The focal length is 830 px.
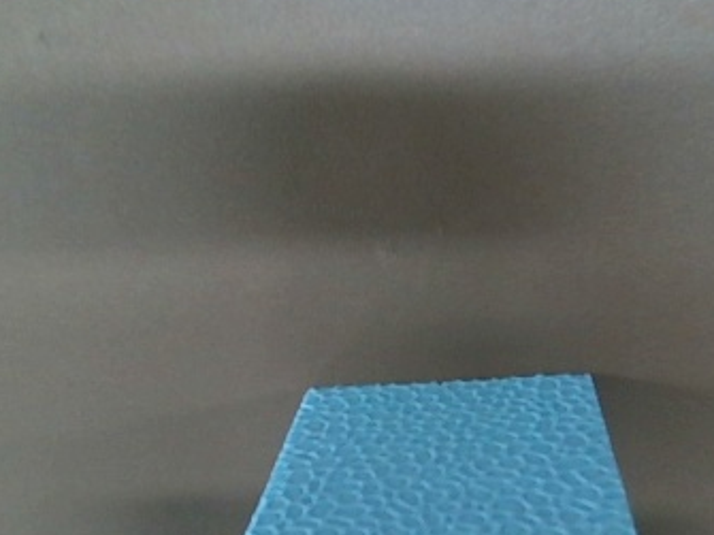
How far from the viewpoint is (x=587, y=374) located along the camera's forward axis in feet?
0.508

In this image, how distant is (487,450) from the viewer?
138 mm

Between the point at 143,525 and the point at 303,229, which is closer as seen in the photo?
the point at 303,229

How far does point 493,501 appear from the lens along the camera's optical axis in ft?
0.410

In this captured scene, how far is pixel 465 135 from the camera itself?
0.142 m

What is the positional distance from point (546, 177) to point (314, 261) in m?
0.044

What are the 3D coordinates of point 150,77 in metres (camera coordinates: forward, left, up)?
(0.146, 0.034, 0.031)

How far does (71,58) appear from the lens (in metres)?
0.147

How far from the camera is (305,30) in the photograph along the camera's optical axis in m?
0.140

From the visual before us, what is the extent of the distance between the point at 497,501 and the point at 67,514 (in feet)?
0.327

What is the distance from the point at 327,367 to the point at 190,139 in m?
0.048

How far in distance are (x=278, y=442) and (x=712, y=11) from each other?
0.110m

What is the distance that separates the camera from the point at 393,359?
157 mm

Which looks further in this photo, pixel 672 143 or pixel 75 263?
pixel 75 263

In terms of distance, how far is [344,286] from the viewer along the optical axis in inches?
6.05

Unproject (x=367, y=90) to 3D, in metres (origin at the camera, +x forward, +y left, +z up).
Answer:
(0.142, -0.002, 0.029)

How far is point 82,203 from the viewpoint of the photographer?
15.5cm

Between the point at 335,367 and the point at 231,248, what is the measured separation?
0.097 ft

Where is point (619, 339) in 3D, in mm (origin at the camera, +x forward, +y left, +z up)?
(150, -49, -13)
